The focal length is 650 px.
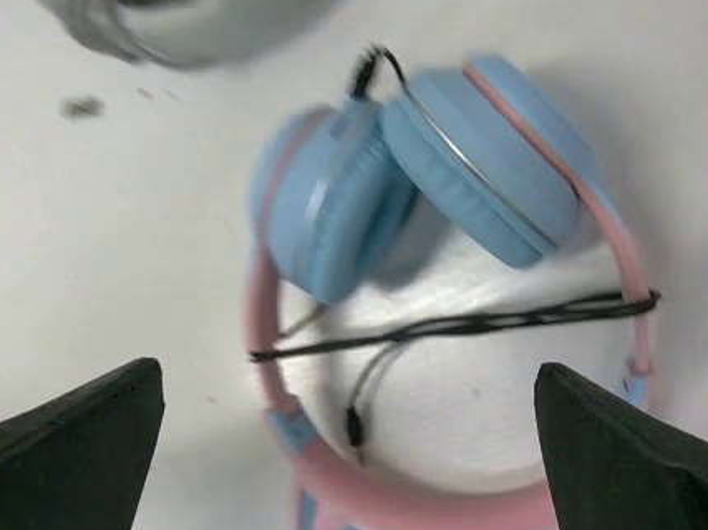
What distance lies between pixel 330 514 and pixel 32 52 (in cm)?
34.1

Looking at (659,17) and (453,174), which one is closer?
(453,174)

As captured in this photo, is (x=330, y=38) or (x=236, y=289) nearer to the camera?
(x=330, y=38)

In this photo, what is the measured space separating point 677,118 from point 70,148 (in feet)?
1.118

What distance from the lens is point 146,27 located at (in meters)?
0.308

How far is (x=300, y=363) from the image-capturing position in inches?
13.47

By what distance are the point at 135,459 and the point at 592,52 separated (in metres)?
0.248

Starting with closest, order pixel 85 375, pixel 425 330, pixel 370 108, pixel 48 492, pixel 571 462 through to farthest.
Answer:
pixel 48 492 < pixel 571 462 < pixel 370 108 < pixel 425 330 < pixel 85 375

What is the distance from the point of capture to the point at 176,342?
376mm

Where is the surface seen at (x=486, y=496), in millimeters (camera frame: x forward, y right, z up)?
(298, 62, -108)

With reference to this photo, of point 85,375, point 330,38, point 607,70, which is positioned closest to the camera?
point 607,70

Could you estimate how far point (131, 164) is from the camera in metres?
0.389

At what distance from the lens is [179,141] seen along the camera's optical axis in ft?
1.229

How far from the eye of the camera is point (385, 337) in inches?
12.64

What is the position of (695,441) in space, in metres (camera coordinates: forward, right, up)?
(0.098, 0.053, -0.027)

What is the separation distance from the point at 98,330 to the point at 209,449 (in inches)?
4.11

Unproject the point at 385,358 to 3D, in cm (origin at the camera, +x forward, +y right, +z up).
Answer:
(32.2, 1.6, -4.7)

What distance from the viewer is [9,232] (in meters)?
0.434

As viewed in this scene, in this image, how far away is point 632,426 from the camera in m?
0.102

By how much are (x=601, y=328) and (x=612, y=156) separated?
75 millimetres

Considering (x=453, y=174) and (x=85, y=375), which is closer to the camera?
(x=453, y=174)

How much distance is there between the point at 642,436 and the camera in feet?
0.321

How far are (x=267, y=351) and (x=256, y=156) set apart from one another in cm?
11.2
